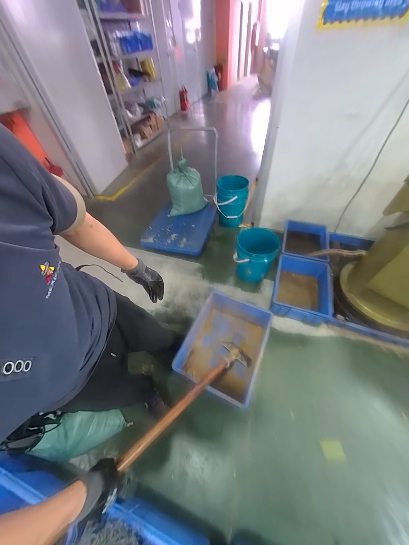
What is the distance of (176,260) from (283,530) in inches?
63.76

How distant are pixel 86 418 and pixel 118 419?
228 millimetres

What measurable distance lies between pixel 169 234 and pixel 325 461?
1.743 m

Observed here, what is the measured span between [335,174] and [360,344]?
4.065ft

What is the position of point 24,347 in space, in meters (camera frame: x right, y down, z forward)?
(-0.202, 0.085, 0.213)

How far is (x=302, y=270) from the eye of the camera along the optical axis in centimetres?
158.9

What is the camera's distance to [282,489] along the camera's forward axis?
0.846 m

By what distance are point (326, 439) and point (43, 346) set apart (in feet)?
4.322

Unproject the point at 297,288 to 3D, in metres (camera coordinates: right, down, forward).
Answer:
(0.799, 0.137, 1.635)

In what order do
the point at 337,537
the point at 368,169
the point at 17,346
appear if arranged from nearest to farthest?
the point at 17,346, the point at 337,537, the point at 368,169

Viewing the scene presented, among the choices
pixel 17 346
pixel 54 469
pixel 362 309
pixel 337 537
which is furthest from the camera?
pixel 362 309

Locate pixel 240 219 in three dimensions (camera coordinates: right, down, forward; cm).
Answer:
(39.6, -57.7, 206.4)

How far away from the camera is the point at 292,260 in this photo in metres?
1.560

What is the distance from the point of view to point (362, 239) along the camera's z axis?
1529 mm

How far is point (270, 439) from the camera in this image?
96.7 cm

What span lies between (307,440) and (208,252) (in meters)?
1.456

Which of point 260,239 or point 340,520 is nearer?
point 340,520

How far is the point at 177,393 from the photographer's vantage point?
3.565ft

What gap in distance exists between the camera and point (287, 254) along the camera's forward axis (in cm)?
155.8

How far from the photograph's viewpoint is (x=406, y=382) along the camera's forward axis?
1.158 m

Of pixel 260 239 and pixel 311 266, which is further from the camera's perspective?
pixel 311 266

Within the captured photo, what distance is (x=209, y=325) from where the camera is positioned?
1.323 meters

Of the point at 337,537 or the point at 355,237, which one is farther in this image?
the point at 355,237
